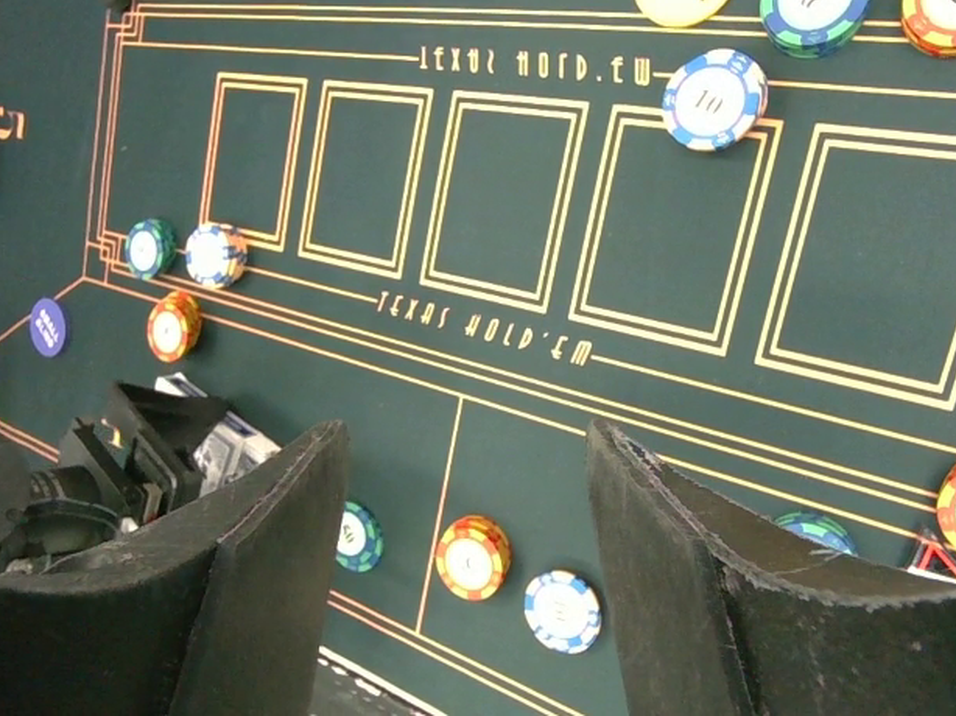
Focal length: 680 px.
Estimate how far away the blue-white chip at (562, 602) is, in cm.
36.5
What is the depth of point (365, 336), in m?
0.408
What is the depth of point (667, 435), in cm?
32.9
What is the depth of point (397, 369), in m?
0.399
